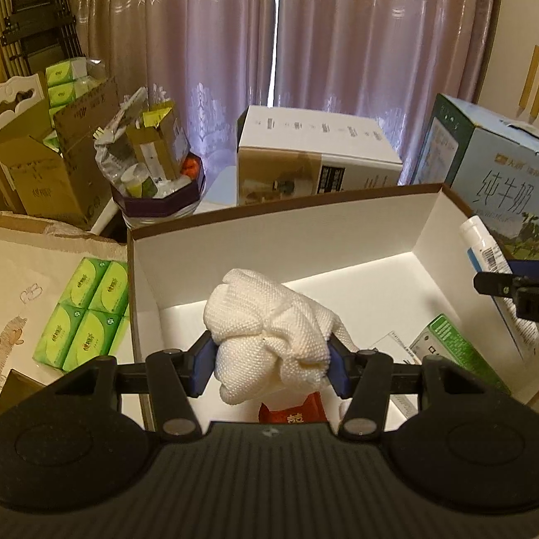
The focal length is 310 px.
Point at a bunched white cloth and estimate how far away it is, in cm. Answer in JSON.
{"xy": [270, 328], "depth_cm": 13.0}
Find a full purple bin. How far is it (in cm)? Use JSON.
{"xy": [154, 187], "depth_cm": 83.5}
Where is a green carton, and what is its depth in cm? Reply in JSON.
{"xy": [453, 348], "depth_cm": 24.0}
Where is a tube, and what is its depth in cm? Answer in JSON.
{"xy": [486, 253], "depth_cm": 21.4}
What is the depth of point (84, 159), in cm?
77.4
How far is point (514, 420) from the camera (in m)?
0.049
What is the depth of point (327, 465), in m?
0.049
